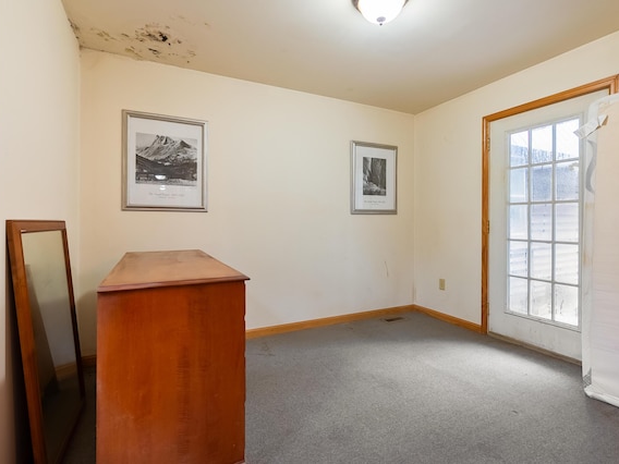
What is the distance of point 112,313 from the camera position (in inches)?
41.6

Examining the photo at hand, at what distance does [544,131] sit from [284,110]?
2183 millimetres

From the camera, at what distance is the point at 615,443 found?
1437 mm

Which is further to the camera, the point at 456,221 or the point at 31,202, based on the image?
the point at 456,221

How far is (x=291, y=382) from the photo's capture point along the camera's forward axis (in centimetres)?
207

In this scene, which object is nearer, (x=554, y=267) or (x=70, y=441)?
(x=70, y=441)

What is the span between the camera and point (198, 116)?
267 cm

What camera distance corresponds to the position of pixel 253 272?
2.88 metres

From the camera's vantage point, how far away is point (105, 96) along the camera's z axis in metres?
2.40

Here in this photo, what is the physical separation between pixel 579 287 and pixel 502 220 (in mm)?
764

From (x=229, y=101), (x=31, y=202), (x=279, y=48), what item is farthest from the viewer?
(x=229, y=101)

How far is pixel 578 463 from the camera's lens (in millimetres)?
1323

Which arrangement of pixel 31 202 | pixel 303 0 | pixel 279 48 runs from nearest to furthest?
pixel 31 202 → pixel 303 0 → pixel 279 48

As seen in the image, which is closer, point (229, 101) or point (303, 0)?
point (303, 0)

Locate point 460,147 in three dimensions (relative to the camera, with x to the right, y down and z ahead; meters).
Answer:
(1.51, -0.84, 3.15)

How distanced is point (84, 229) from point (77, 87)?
1.01 metres

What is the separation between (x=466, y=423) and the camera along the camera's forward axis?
1616 mm

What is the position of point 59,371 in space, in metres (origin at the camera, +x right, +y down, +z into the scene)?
(-1.21, 0.68, 1.58)

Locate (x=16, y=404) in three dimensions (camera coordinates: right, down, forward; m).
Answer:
(-1.13, 0.67, 1.26)

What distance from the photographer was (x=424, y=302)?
3595mm

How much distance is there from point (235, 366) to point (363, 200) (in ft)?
8.14

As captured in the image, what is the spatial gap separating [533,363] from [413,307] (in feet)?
4.81

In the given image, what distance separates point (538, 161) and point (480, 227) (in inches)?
28.5
